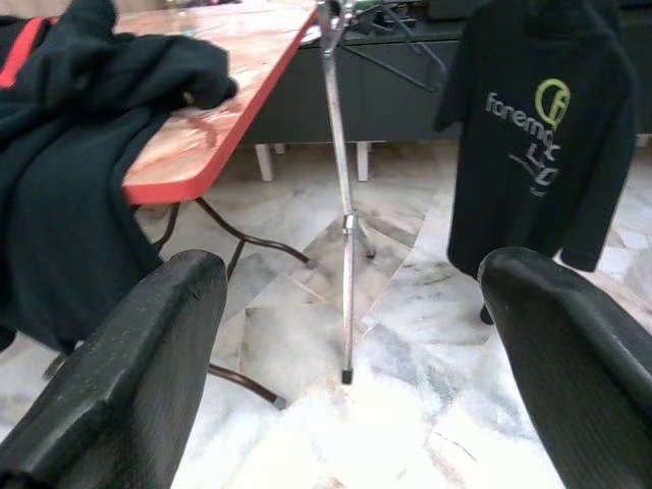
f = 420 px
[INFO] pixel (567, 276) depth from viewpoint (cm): 7.8
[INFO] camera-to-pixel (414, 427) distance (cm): 85.9
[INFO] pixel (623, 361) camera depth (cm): 6.0
